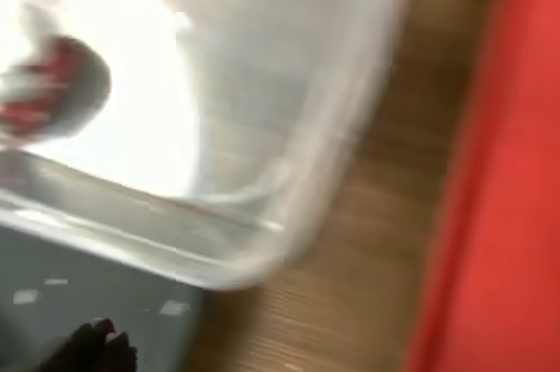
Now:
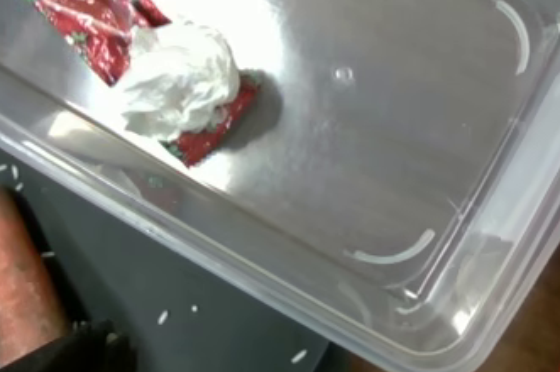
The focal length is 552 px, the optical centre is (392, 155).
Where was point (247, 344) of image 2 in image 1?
[118, 306]
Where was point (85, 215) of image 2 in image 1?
out of view
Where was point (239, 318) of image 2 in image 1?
[105, 282]
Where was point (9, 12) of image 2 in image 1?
out of view
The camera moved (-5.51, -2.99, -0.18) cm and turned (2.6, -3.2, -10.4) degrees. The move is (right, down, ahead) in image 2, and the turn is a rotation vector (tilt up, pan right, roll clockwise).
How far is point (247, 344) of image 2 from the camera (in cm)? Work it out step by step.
Same point in image 1: (118, 306)
Lens distortion: small
With the camera's turn undone = (118, 306) rotated by (-2.6, 3.2, 10.4) degrees = (128, 280)
Disparity in x = 128 - 247 = -119 px
Pixels from centre = 128 - 392 = -264 px
Depth = (focal length * move right - pixels from centre * move ahead) / disparity = (552 * (-5.51) - (-264) * (-0.18)) / (-119) = (-3041.52 - 47.52) / (-119) = -3089.04 / (-119) = 26.0 cm
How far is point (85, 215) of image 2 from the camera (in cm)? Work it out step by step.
Same point in image 1: out of view, so can't triangulate
Depth: about 26.0 cm
